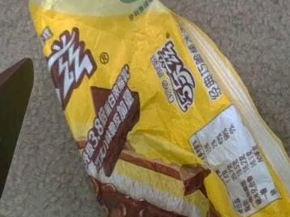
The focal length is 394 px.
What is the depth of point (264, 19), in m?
0.20
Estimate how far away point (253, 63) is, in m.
0.19
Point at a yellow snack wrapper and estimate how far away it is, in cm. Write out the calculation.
Pixel: (171, 151)
Endpoints: (98, 202), (257, 111)
Span in pixels = sqrt((257 - 98)**2 + (202 - 111)**2) = 183 px
Actual span ~ 7.2 cm
Distance from the camera = focal length * actual span / span in pixels = 394 * 7.2 / 183 = 15.5 cm
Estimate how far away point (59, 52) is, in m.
0.18
